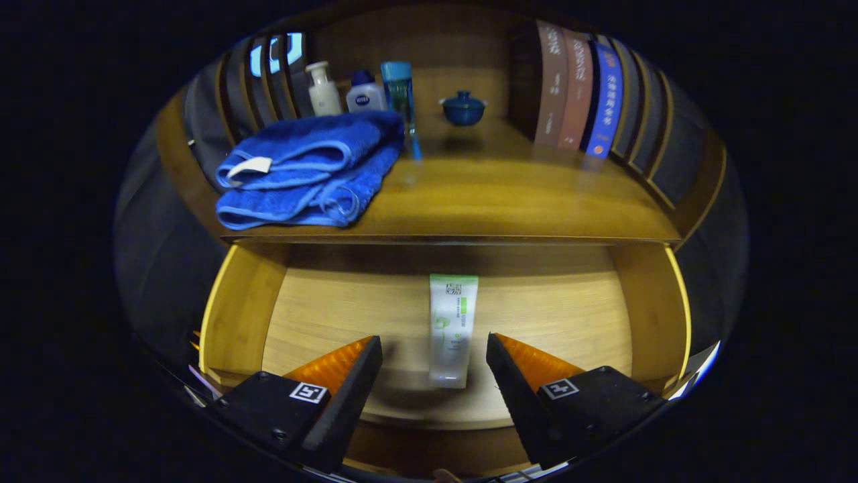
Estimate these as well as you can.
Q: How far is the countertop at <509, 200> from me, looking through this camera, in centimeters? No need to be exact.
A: ~17 cm
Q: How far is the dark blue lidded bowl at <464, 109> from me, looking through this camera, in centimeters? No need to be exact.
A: ~25 cm
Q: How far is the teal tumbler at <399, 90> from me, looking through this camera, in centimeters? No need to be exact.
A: ~22 cm
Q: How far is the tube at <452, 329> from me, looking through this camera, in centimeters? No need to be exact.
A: ~22 cm
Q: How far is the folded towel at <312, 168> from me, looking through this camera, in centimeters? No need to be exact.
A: ~14 cm
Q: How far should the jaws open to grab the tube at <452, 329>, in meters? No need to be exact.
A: ~0.05 m
